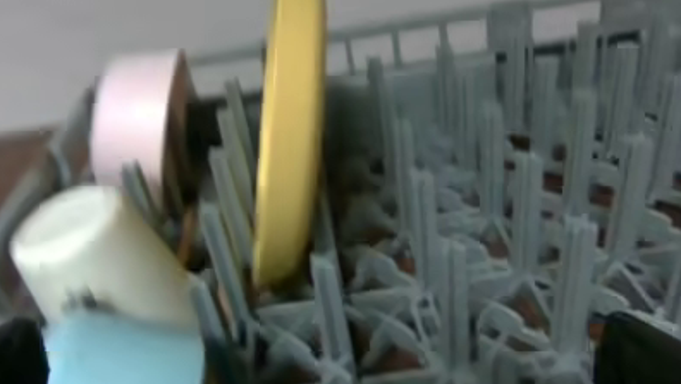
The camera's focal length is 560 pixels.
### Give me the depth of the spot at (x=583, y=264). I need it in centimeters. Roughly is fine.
Around 24 centimeters.

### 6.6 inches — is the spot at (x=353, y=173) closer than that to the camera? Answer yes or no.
No.

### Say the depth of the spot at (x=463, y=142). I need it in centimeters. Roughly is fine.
Around 41 centimeters.

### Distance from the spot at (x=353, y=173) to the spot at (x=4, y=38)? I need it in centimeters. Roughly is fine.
Around 42 centimeters.

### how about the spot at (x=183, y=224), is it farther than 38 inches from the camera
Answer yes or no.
No.

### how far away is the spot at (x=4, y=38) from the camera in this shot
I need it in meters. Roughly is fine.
Around 0.56 meters.

